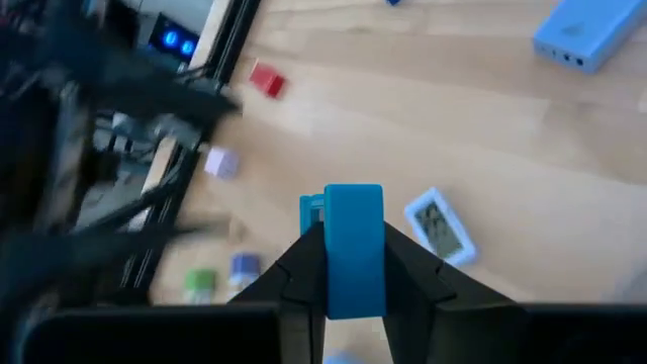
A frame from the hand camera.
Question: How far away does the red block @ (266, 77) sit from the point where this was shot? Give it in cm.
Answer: Approx. 47.9 cm.

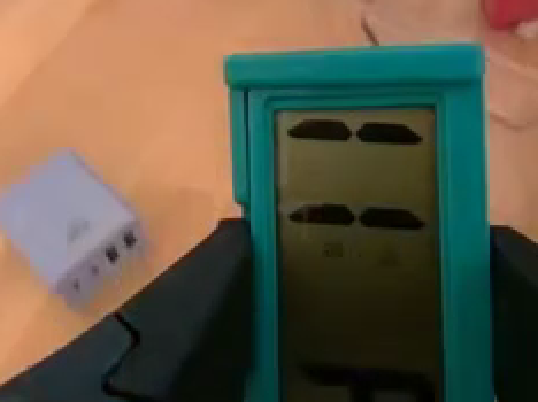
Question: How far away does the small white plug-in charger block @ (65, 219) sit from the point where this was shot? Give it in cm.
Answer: Approx. 30.9 cm.

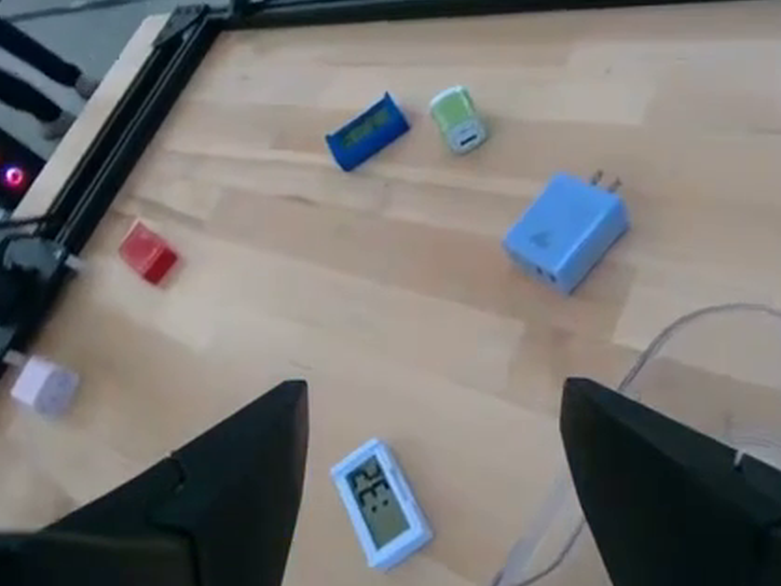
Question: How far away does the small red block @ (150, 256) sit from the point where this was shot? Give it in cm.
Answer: Approx. 53.3 cm.

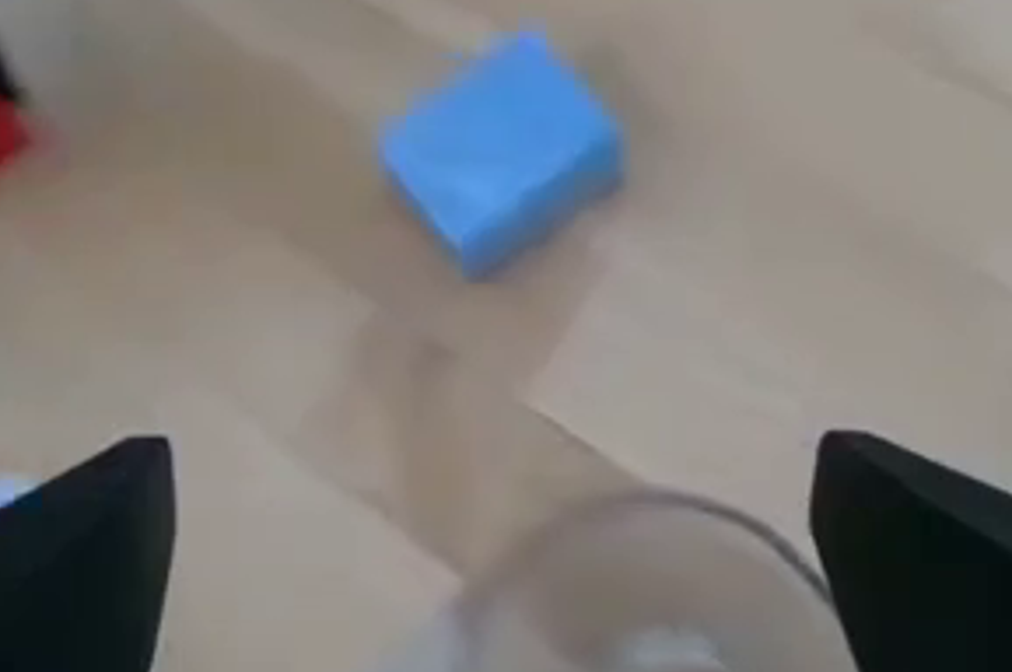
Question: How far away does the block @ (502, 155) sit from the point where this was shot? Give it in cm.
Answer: Approx. 30.7 cm.

